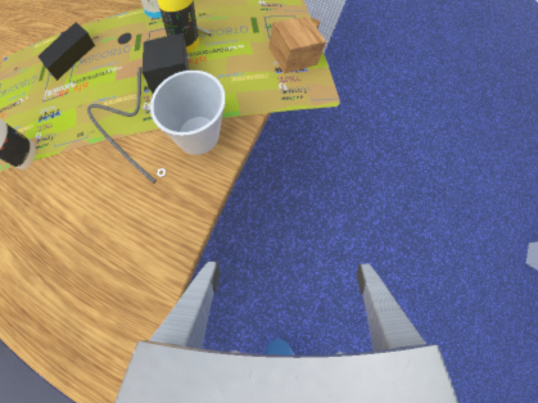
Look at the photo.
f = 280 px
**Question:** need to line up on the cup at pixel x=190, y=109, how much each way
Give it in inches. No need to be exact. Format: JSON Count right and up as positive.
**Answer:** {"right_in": -5, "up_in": 2}

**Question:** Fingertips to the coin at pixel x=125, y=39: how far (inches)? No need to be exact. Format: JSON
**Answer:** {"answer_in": 18}

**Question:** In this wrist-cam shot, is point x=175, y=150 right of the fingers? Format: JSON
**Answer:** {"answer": false}

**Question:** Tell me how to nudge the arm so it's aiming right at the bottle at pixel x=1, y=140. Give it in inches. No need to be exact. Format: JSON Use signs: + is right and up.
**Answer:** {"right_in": -14, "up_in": 2}

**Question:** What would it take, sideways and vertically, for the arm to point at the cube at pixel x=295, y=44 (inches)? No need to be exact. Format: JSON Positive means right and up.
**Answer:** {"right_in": 0, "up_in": 5}

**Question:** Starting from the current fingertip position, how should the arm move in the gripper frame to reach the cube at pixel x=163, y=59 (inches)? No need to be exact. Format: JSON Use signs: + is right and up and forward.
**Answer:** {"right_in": -6, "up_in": 4, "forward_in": 9}

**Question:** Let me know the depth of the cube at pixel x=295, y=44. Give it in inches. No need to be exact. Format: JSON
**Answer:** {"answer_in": 13}

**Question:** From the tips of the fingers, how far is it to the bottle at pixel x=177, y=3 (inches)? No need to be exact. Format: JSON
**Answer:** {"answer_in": 13}

